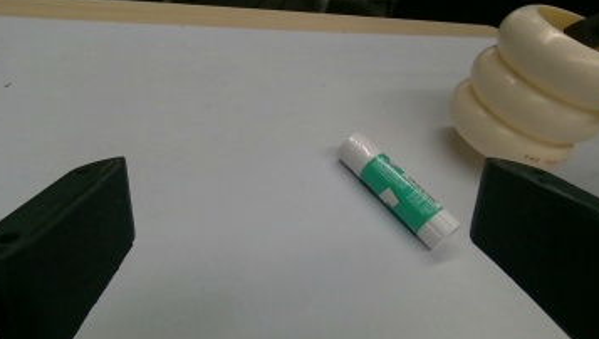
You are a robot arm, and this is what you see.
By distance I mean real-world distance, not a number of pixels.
(1) how far away is pixel (569, 52) from pixel (69, 148)
Solution: approximately 33.6 cm
(2) Pixel (551, 212) closer than 20 cm to the lens? Yes or no?
Solution: yes
(3) Pixel (227, 294) — depth?
Solution: approximately 19.3 cm
